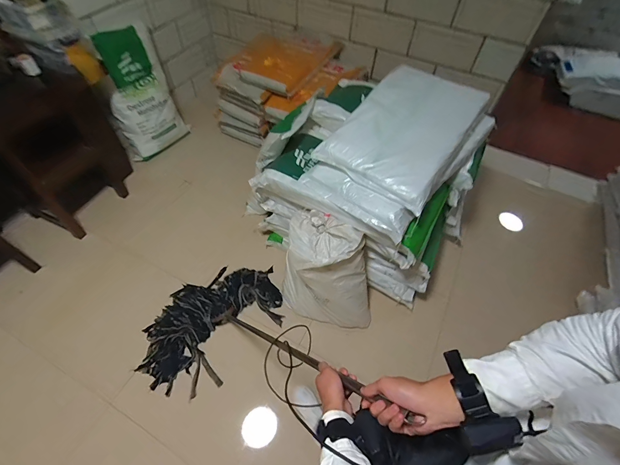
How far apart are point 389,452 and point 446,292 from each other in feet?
4.442

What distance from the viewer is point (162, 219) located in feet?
6.286

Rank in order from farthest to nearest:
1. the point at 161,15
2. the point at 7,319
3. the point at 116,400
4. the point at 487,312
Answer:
the point at 161,15 → the point at 487,312 → the point at 7,319 → the point at 116,400

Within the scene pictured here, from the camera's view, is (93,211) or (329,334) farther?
(93,211)

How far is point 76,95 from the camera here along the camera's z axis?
1623 mm

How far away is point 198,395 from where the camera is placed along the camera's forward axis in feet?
4.389

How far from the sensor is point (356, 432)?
0.510 m

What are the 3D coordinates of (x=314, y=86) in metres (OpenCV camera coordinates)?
(0.028, -0.931, 2.001)

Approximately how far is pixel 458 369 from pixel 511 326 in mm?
1678

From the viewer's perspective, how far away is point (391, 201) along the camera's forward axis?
1.230 m

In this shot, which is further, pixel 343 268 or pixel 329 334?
pixel 329 334

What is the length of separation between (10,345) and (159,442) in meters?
0.835

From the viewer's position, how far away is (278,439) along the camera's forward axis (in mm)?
1254

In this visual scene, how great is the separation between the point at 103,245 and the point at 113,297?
1.141ft

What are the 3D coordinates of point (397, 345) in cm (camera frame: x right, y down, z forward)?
(41.6, 54.0, 149.3)

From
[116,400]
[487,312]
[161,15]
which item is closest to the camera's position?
[116,400]

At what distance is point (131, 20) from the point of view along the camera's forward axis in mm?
1834

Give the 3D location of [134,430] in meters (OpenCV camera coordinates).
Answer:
(-0.700, 0.787, 1.247)

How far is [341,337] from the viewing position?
1496 millimetres

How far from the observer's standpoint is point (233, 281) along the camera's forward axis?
5.254 feet

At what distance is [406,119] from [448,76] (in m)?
1.068

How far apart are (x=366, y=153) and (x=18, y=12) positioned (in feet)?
5.366
